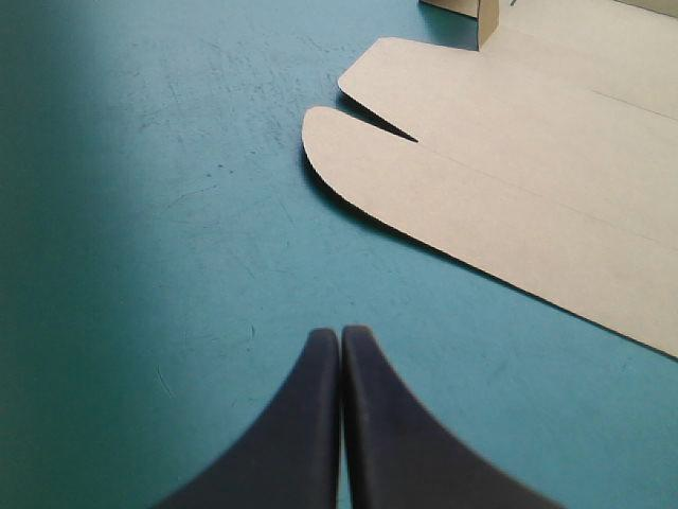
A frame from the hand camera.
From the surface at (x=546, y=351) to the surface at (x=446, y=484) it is 285 millimeters.
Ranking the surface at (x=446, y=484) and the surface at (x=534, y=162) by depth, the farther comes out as the surface at (x=534, y=162).
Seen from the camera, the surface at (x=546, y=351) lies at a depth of 319 millimeters.
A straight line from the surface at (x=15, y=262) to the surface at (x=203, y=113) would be 191 millimeters long.
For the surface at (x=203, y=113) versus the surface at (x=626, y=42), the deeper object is the surface at (x=626, y=42).
